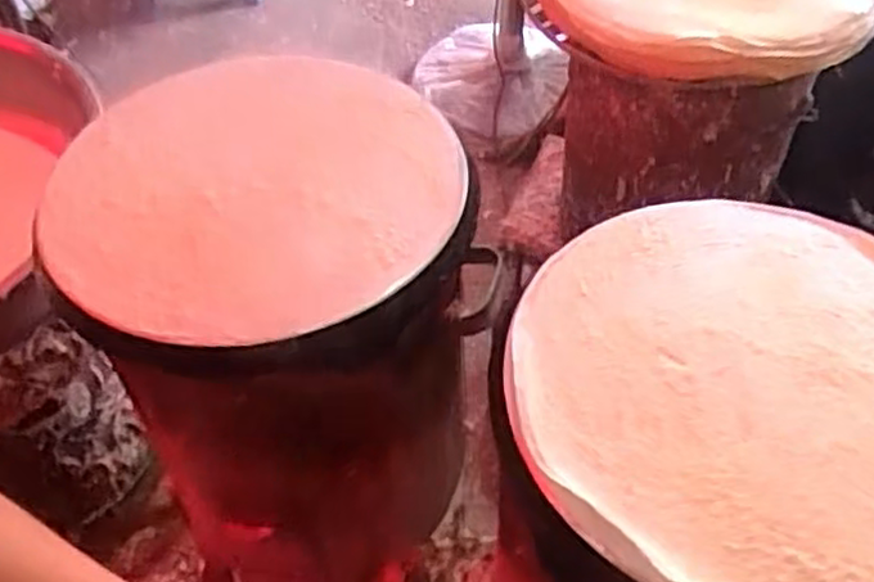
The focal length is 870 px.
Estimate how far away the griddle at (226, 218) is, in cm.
79.7
